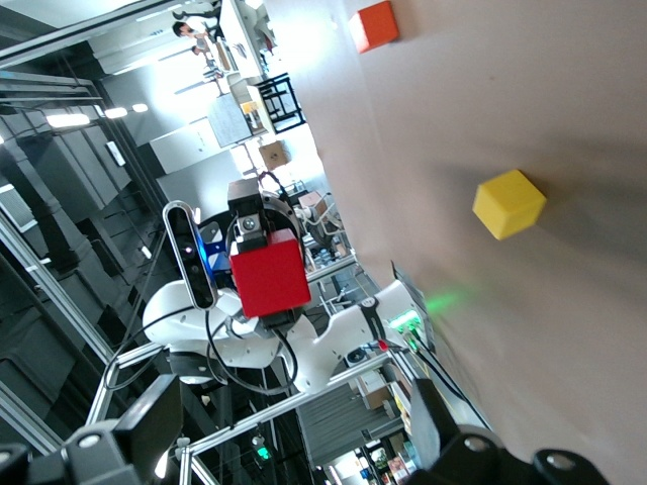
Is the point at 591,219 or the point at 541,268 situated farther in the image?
the point at 541,268

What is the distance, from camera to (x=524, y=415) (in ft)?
2.24

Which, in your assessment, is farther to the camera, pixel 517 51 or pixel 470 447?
pixel 517 51

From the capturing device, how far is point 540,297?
1.601 ft

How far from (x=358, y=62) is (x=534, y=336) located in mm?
570

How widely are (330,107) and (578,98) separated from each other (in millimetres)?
836

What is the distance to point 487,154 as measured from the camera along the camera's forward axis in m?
0.47

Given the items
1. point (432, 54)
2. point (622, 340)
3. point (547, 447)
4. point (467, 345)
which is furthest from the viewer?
point (467, 345)

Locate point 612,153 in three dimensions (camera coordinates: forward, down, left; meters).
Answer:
(0.308, -0.072, -0.228)

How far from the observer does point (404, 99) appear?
623 millimetres

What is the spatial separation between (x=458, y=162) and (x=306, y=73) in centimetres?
79.4

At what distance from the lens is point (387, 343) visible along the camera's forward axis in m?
1.13

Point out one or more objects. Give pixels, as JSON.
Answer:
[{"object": "red block", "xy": [268, 274]}]

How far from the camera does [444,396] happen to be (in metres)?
1.13

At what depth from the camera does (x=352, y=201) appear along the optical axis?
1.30 m

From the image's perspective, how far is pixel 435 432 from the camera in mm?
116

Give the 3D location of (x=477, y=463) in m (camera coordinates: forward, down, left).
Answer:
(0.097, 0.055, -0.038)

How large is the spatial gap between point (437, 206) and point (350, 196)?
2.128ft
